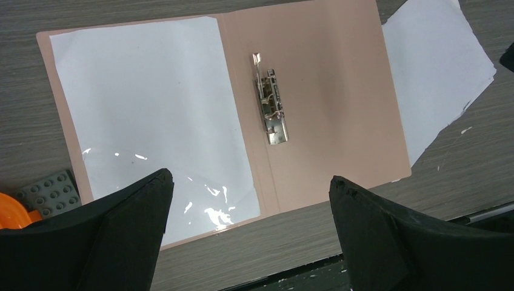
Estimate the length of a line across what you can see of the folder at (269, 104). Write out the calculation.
Actual size ≈ 49.6 cm
Endpoints: (68, 147), (391, 79)
Size in pixels = √((391 - 68)² + (147 - 79)²) = 330 px
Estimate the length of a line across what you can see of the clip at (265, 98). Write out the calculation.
Actual size ≈ 3.2 cm
Endpoints: (258, 100), (279, 95)
Size in pixels = √((279 - 258)² + (100 - 95)²) = 22 px
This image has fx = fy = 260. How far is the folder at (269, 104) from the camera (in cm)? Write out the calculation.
Depth = focal length · actual size / size in pixels = 260 · 49.6 / 330 = 39.1 cm
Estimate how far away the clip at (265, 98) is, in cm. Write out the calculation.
Depth = focal length · actual size / size in pixels = 260 · 3.2 / 22 = 37.8 cm
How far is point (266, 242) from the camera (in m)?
0.398
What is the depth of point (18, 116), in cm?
32.8
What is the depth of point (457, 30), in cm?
46.2
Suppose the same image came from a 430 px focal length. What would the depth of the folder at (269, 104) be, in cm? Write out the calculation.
Depth = focal length · actual size / size in pixels = 430 · 49.6 / 330 = 64.6 cm
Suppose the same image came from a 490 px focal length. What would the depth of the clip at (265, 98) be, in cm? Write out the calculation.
Depth = focal length · actual size / size in pixels = 490 · 3.2 / 22 = 71.3 cm
